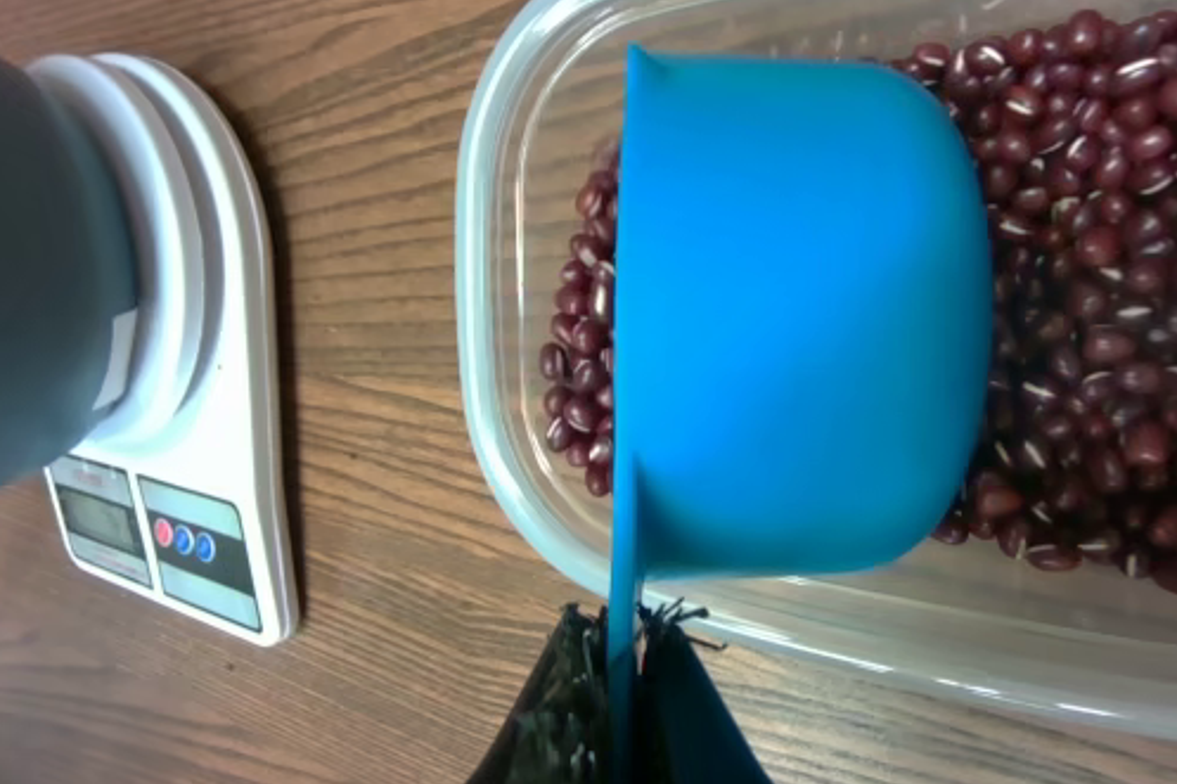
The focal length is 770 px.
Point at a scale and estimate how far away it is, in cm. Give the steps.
Location: (164, 486)
Endpoints: (134, 58), (177, 610)
Span in the image = sqrt((177 - 134)^2 + (610 - 58)^2) = 554 px
Real span: about 21.8 cm
Distance from the camera = focal length * real span / span in the image = 770 * 21.8 / 554 = 30.3 cm
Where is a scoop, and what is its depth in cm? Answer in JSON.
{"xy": [806, 311], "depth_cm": 9.4}
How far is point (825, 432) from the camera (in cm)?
9.6
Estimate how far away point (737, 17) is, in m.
0.137
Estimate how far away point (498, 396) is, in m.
0.152
